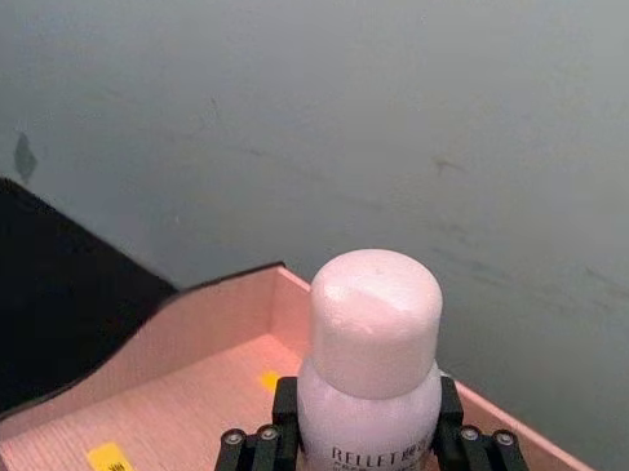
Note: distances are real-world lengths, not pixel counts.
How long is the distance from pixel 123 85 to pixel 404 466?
50.9 cm

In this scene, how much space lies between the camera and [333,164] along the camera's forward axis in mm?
388

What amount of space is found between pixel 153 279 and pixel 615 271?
0.46 meters

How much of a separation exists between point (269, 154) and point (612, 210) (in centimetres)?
26.2

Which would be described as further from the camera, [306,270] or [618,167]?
[306,270]

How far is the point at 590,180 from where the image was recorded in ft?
0.90

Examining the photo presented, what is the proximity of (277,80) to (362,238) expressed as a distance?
141mm

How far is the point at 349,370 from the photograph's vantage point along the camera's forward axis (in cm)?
12.4

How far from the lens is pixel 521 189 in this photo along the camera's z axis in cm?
30.1

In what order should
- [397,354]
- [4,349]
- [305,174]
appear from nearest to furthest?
1. [397,354]
2. [305,174]
3. [4,349]

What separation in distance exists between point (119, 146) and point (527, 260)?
45.1 cm

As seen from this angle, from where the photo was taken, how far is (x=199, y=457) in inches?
10.36

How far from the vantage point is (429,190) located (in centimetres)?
34.1

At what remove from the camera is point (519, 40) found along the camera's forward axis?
0.28 metres

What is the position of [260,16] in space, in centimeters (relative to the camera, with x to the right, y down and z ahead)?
(-4.2, -17.1, 39.6)

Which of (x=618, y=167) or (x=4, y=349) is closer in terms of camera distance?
(x=618, y=167)

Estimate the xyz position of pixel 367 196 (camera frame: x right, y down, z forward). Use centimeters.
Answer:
(3.9, -2.9, 37.5)

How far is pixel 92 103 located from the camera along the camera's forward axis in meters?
0.58

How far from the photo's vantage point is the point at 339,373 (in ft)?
0.41

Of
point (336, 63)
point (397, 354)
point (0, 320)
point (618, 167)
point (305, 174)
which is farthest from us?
point (0, 320)

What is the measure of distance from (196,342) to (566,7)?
0.29m

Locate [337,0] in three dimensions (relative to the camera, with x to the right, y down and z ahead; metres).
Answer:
(0.016, -0.162, 0.349)
